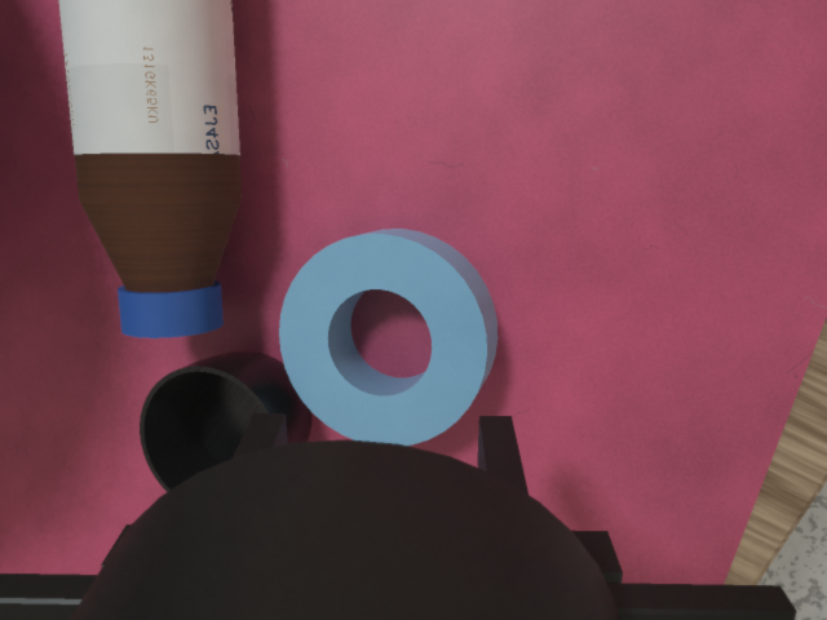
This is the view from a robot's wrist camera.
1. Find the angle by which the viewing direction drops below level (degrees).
71 deg
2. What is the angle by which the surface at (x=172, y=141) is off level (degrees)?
44 deg
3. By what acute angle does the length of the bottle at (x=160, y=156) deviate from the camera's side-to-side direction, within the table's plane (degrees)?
90 deg
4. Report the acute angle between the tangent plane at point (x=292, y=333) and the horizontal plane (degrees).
0 deg
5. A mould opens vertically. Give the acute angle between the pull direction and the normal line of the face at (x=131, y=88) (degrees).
20 deg
